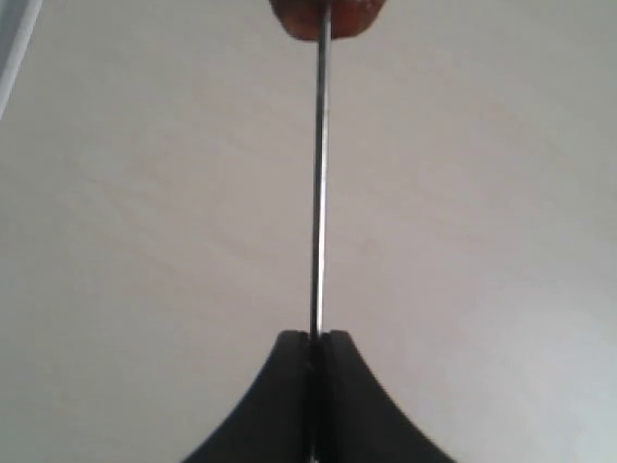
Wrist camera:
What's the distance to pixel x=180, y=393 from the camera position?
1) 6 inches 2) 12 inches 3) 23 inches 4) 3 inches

2

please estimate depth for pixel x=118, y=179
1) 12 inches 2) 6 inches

1

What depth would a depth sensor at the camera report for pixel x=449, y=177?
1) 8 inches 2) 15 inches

2

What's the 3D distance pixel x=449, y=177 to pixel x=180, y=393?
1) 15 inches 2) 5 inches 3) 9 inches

3

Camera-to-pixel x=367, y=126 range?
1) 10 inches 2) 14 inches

2

